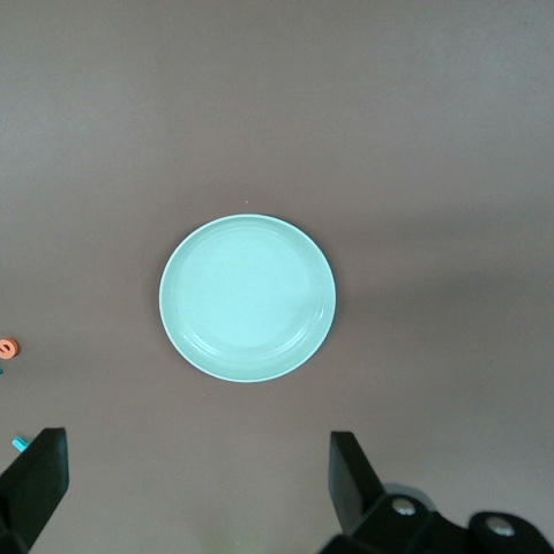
remaining fingertip advance to the pale mint-green plate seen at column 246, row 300? Answer in inches. Roughly is fine.
=> 14 inches
